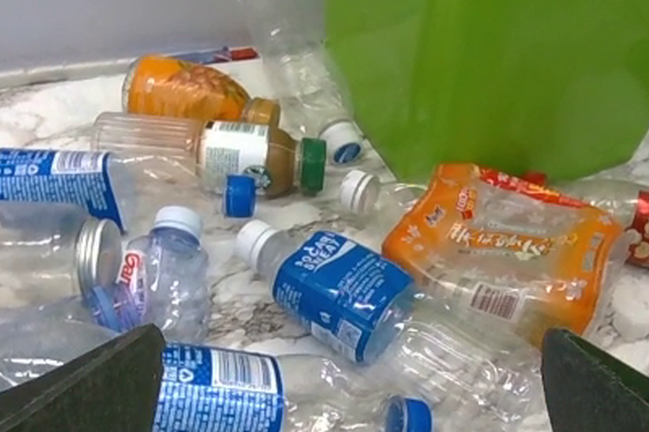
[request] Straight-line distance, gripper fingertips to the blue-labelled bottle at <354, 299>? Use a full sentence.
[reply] The blue-labelled bottle at <354, 299> lies roughly 0.220m from the fingertips.
